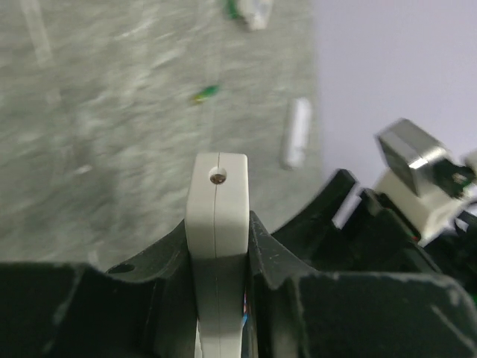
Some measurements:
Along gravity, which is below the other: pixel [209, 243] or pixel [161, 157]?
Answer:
Pixel [161, 157]
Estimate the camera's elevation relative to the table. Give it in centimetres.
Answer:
22.6 cm
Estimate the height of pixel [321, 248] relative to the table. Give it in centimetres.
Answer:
14.3 cm
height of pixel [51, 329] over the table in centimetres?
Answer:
19.3 cm
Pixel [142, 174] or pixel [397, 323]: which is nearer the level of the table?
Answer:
Pixel [142, 174]
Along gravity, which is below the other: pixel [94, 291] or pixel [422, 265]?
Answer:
Pixel [94, 291]
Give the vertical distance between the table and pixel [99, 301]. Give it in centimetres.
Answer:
19.1 cm
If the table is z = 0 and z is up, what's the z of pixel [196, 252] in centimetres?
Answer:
16.5 cm
